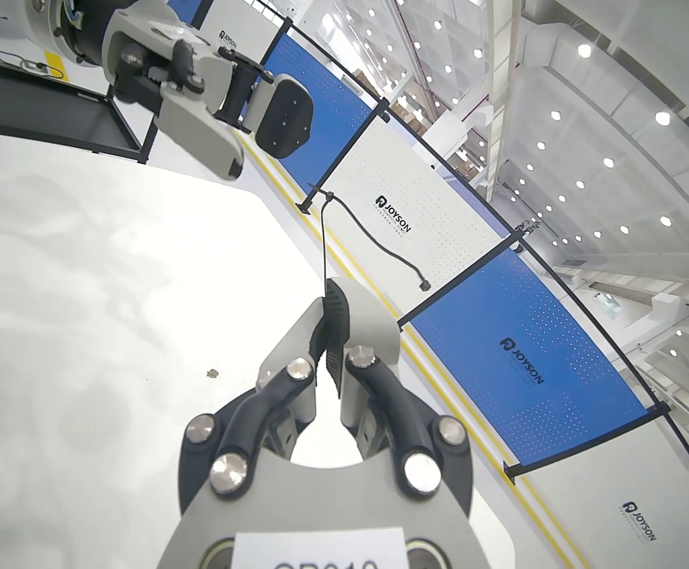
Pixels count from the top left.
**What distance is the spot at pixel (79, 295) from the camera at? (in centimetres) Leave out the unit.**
26.1

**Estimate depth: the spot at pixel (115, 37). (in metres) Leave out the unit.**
0.133

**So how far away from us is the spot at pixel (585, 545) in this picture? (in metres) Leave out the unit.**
1.618

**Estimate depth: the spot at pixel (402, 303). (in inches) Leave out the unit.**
77.6

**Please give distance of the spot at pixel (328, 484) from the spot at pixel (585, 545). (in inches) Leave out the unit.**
116.6

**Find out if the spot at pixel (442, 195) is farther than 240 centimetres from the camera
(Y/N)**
N.

